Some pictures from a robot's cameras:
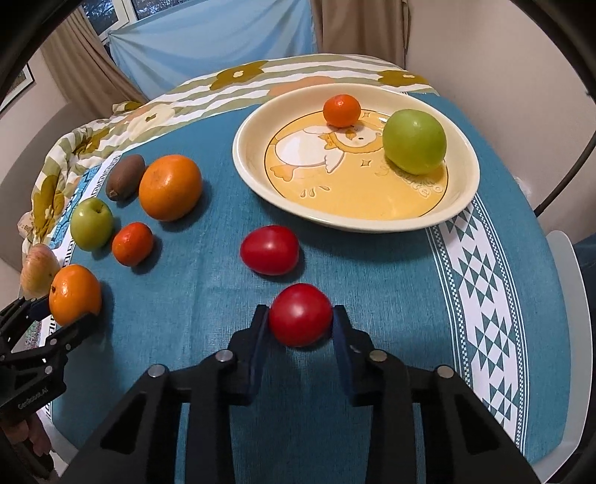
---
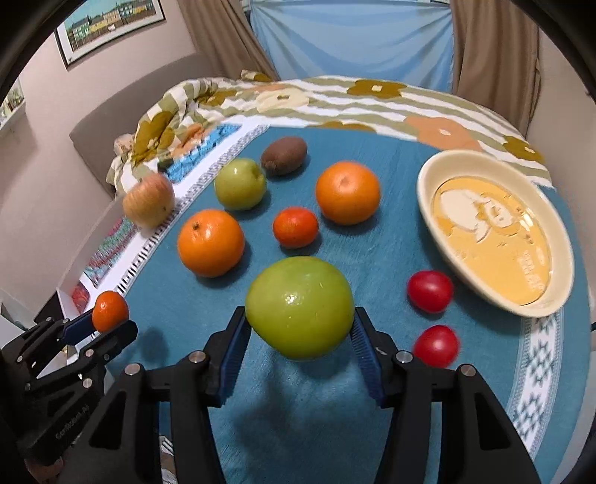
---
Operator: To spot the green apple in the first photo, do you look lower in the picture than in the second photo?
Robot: no
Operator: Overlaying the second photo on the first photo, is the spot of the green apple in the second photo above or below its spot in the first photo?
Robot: below
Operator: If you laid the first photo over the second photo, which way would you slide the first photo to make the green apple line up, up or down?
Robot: down
